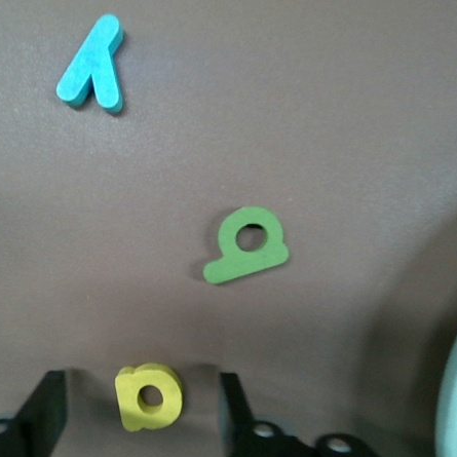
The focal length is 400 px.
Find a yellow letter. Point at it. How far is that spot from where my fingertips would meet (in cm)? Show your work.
Where the fingertips would meet: pixel (144, 392), depth: about 16.4 cm
Yellow letter: pixel (140, 415), depth: about 15.5 cm
Ahead = object depth - fingertip depth = 15.5 - 16.4 = -0.9 cm
Right of the fingertips: about -0.1 cm
Down from the fingertips: about 0.6 cm
Total distance = sqrt(ahead^2 + right^2 + down^2) = sqrt((-0.9)^2 + (-0.1)^2 + 0.6^2) = 1.1 cm
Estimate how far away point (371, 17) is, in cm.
14.7
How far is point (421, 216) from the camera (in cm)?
15.0
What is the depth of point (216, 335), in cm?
15.8
